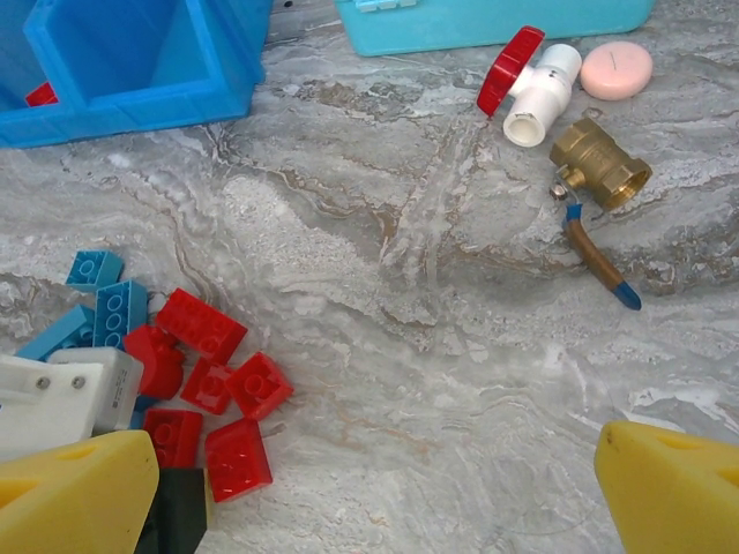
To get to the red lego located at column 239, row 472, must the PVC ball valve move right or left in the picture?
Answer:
Left.
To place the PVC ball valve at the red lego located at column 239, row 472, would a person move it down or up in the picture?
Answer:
Down.
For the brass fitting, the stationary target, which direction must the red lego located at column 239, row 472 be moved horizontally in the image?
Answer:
Right.
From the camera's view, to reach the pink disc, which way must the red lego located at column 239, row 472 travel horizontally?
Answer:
Right.
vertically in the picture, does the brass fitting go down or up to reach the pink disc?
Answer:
Up.
